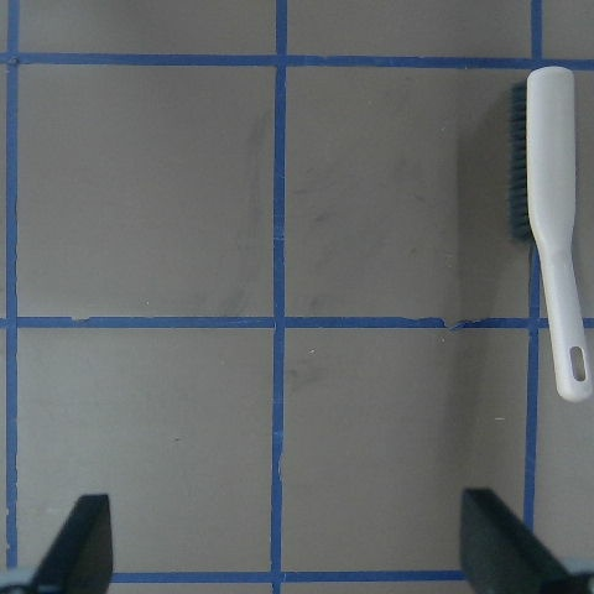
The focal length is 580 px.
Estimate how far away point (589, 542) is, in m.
0.535
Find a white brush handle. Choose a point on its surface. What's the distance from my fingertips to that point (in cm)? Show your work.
Where the fingertips would meet: at (283, 505), depth ~ 16.0 cm
White brush handle: at (550, 86), depth ~ 46.9 cm
Ahead = object depth - fingertip depth = 46.9 - 16.0 = 30.9 cm
Right of the fingertips ~ 24.2 cm
Down from the fingertips ~ -23.3 cm
Straight-line distance = sqrt(ahead**2 + right**2 + down**2) = sqrt(30.9**2 + 24.2**2 + (-23.3)**2) = 45.6 cm
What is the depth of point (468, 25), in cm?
51.6
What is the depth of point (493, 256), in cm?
52.4
